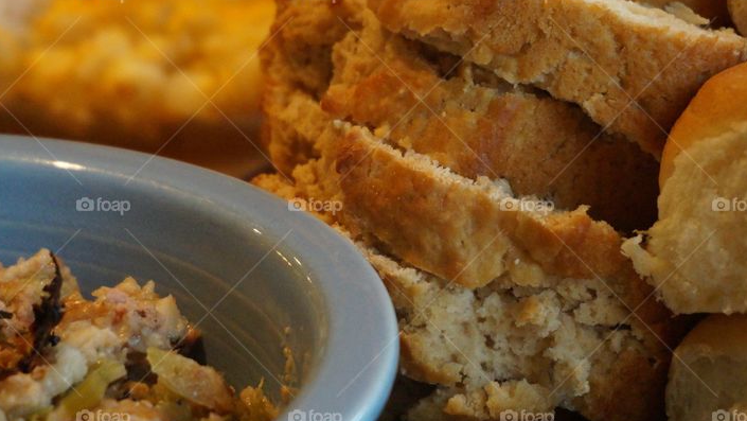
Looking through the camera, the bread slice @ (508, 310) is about 355 millimetres away.
